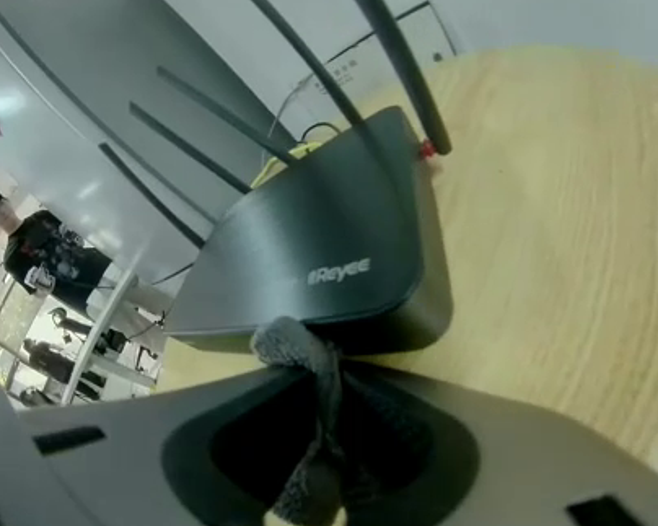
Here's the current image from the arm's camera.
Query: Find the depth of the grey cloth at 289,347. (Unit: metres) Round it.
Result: It's about 0.10 metres away.
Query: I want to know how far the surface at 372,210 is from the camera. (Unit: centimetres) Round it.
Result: Approximately 12 centimetres.
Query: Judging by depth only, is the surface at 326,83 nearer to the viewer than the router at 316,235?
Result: no
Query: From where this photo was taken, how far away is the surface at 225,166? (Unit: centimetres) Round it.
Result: About 54 centimetres from the camera.
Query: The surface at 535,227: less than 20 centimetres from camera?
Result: yes
